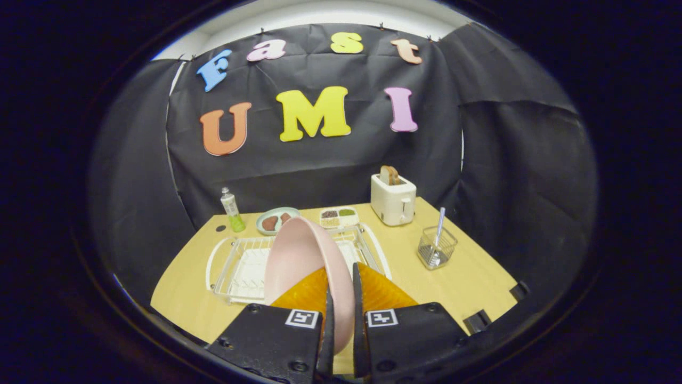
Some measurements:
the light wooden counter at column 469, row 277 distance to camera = 13 in
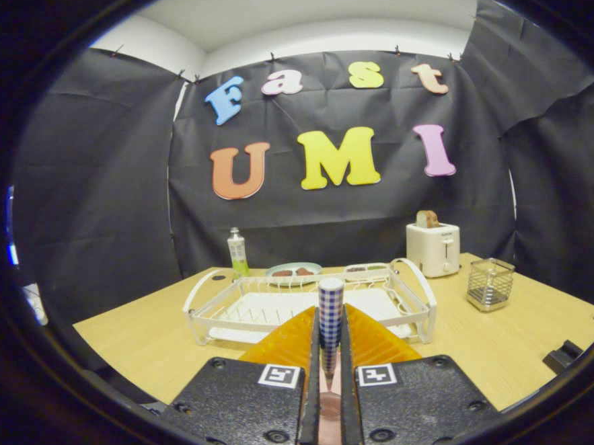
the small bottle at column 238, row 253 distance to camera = 28 in
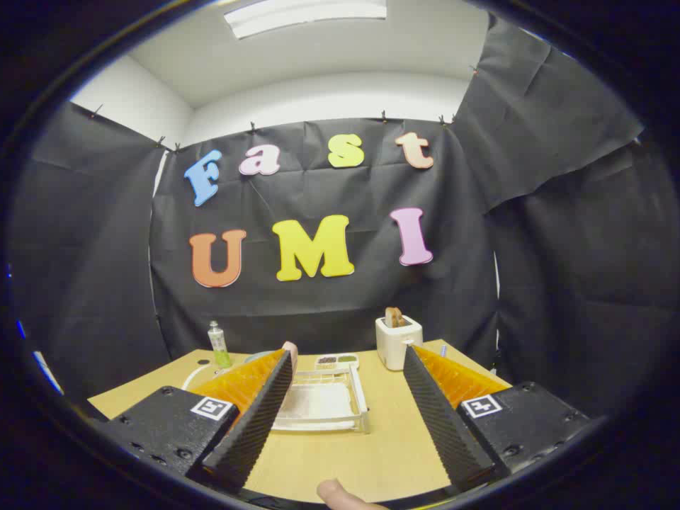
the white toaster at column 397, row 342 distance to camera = 25 in
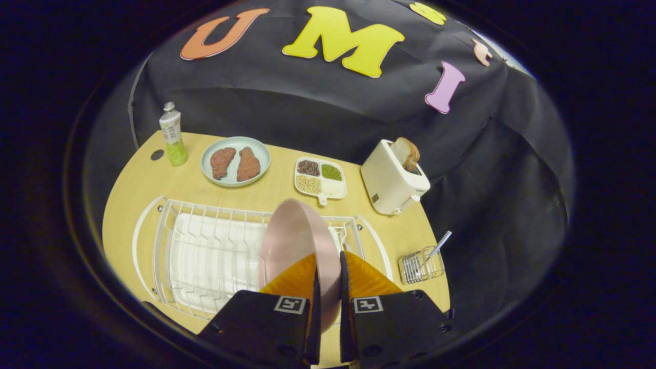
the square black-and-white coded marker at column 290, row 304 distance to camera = 2 in
